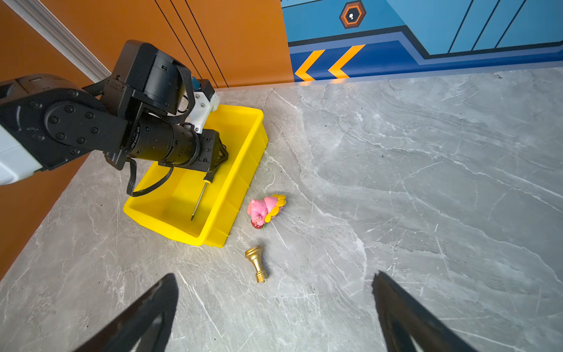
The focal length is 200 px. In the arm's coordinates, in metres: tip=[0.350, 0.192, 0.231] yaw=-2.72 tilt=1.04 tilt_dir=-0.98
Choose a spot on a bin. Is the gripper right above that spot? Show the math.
Bin: at (243, 170)
Spot straight below the gripper: (314, 294)
Gap right in the image ≈ -0.100 m
Gap up in the image ≈ 0.175 m
Image right, in the arm's axes = (cos(yaw), sin(yaw)) = (cos(-2.72), sin(-2.72)) = (-0.912, -0.409)
Image up, in the arm's axes = (-sin(yaw), cos(yaw)) = (0.409, -0.912)
Move = gap right × image right + gap up × image up = -0.100 × (-0.912, -0.409) + 0.175 × (0.409, -0.912) = (0.163, -0.119) m
Target = tip + move = (0.350, 0.192) + (0.163, -0.119) = (0.513, 0.073) m
Distance to move = √(0.163² + (-0.119)²) = 0.202 m
Lined up (within 0.02 m)? 0.202 ≥ 0.02, so no
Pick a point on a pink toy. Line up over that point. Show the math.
Pink toy: at (266, 210)
Spot straight below the gripper: (314, 294)
Gap right in the image ≈ -0.061 m
Gap up in the image ≈ 0.108 m
Image right, in the arm's axes = (cos(yaw), sin(yaw)) = (cos(-2.72), sin(-2.72)) = (-0.912, -0.409)
Image up, in the arm's axes = (-sin(yaw), cos(yaw)) = (0.409, -0.912)
Move = gap right × image right + gap up × image up = -0.061 × (-0.912, -0.409) + 0.108 × (0.409, -0.912) = (0.100, -0.074) m
Target = tip + move = (0.350, 0.192) + (0.100, -0.074) = (0.450, 0.118) m
Distance to move = √(0.100² + (-0.074)²) = 0.124 m
Lined up before moving (within 0.02 m)? 0.124 ≥ 0.02, so no
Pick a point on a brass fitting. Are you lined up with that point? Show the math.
Brass fitting: at (257, 263)
Spot straight below the gripper: (314, 294)
Gap right in the image ≈ -0.079 m
Gap up in the image ≈ 0.037 m
Image right, in the arm's axes = (cos(yaw), sin(yaw)) = (cos(-2.72), sin(-2.72)) = (-0.912, -0.409)
Image up, in the arm's axes = (-sin(yaw), cos(yaw)) = (0.409, -0.912)
Move = gap right × image right + gap up × image up = -0.079 × (-0.912, -0.409) + 0.037 × (0.409, -0.912) = (0.087, -0.001) m
Target = tip + move = (0.350, 0.192) + (0.087, -0.001) = (0.437, 0.191) m
Distance to move = √(0.087² + (-0.001)²) = 0.087 m
Lined up (within 0.02 m)? 0.087 ≥ 0.02, so no
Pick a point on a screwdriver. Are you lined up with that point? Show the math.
Screwdriver: at (199, 198)
Spot straight below the gripper: (314, 294)
Gap right in the image ≈ -0.203 m
Gap up in the image ≈ 0.153 m
Image right, in the arm's axes = (cos(yaw), sin(yaw)) = (cos(-2.72), sin(-2.72)) = (-0.912, -0.409)
Image up, in the arm's axes = (-sin(yaw), cos(yaw)) = (0.409, -0.912)
Move = gap right × image right + gap up × image up = -0.203 × (-0.912, -0.409) + 0.153 × (0.409, -0.912) = (0.248, -0.057) m
Target = tip + move = (0.350, 0.192) + (0.248, -0.057) = (0.598, 0.135) m
Distance to move = √(0.248² + (-0.057)²) = 0.254 m
Lined up (within 0.02 m)? 0.254 ≥ 0.02, so no
